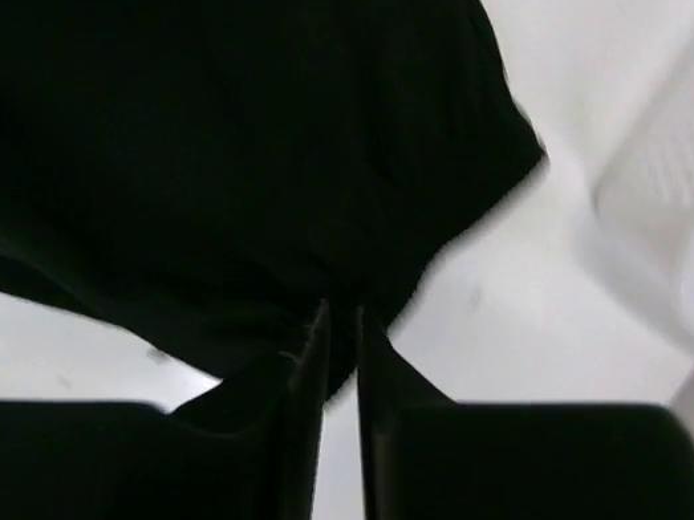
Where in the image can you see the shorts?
(191, 131)

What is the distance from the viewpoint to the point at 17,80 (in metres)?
0.200

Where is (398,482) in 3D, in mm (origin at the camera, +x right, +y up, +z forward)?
(4, -16, 39)

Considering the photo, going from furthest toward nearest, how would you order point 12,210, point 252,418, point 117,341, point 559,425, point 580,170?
point 580,170, point 117,341, point 12,210, point 252,418, point 559,425

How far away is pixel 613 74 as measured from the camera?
303 millimetres

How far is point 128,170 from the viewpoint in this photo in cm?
21.9

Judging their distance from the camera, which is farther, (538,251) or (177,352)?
(538,251)

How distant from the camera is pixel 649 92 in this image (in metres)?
0.310

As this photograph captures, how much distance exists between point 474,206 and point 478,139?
0.038 meters

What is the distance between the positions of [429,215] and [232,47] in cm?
12.4

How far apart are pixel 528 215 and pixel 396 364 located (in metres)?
0.246

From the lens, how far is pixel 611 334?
0.385 m

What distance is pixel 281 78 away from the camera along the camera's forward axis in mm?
226

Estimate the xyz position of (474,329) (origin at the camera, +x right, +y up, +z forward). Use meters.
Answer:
(0.082, -0.045, 0.338)

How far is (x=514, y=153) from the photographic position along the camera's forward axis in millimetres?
280

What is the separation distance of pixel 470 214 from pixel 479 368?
12.1 cm

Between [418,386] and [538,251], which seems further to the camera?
[538,251]

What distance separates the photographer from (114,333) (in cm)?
25.3
